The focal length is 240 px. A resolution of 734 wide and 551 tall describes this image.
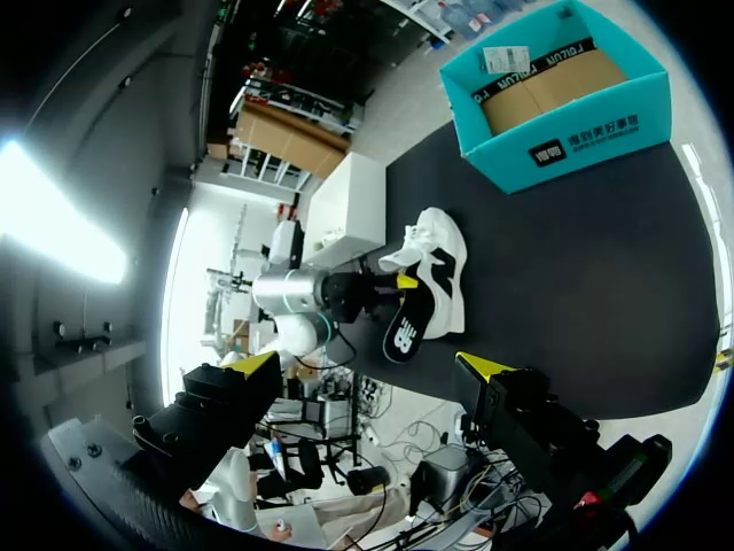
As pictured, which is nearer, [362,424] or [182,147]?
[362,424]

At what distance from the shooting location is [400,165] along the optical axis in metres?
0.735

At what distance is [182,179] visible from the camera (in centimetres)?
373.7

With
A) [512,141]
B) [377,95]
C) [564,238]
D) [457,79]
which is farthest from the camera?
[377,95]

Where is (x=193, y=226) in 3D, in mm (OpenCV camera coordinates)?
(-3510, -880, 3884)

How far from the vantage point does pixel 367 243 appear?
0.738 meters

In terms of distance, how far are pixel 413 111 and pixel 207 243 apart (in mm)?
4267

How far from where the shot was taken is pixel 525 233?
370 millimetres

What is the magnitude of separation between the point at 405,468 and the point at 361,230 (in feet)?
5.703

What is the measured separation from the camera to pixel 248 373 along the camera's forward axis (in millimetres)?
82

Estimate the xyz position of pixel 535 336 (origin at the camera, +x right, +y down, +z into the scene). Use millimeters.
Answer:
(278, 111, 326)

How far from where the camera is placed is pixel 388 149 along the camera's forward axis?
2.379 m

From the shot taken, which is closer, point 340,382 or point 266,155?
point 340,382

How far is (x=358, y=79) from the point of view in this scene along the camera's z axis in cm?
358.2

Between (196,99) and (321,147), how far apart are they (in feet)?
8.320

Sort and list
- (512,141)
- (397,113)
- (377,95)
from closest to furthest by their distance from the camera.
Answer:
(512,141), (397,113), (377,95)

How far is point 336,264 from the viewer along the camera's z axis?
3.196 feet

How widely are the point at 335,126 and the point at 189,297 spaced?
397.2 centimetres

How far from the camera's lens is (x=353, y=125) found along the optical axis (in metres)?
3.160

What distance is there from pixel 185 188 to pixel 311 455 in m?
5.150

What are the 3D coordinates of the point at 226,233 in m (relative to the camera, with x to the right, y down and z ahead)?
(-2.876, -0.751, 4.279)

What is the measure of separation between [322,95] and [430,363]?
147.45 inches

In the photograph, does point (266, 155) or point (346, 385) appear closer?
point (346, 385)
